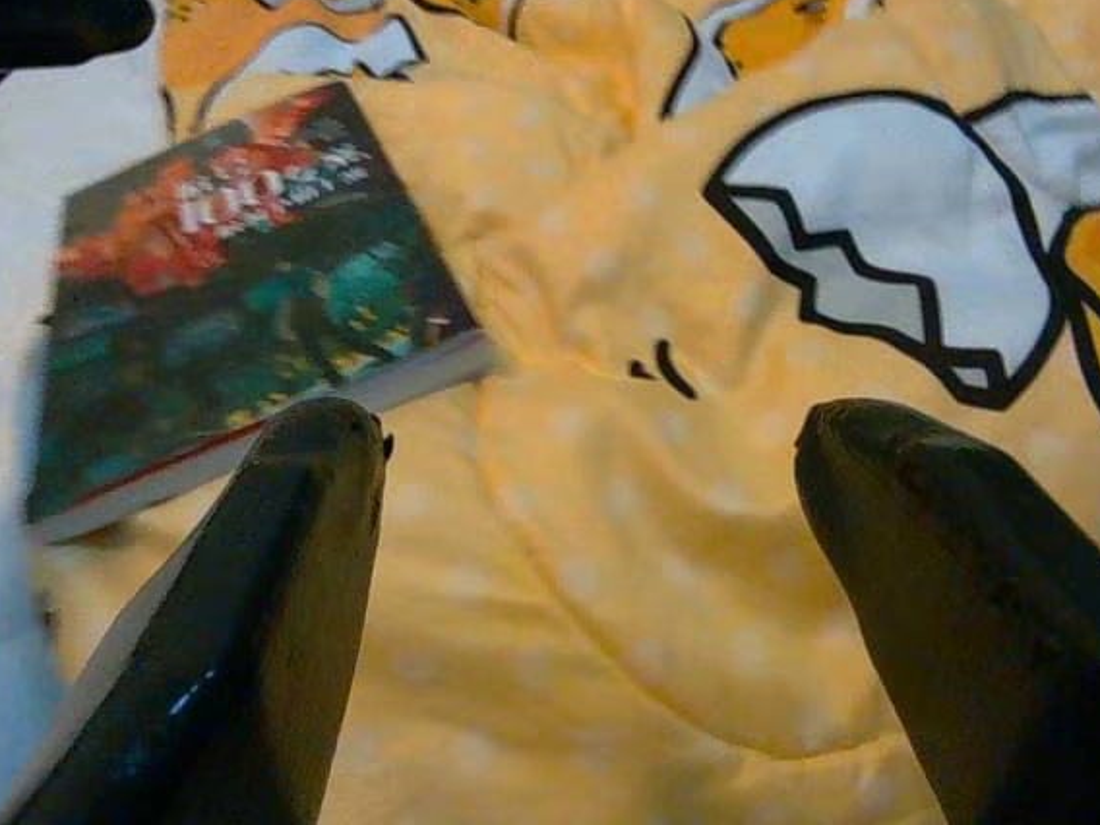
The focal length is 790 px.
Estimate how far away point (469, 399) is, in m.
0.241
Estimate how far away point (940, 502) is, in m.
0.072
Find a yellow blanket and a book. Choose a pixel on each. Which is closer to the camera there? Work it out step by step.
Yellow blanket: pixel (733, 479), depth ≈ 21.8 cm
Book: pixel (231, 324), depth ≈ 26.7 cm
Comparison: 21.8 < 26.7
Answer: yellow blanket
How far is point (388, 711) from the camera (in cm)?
20.1
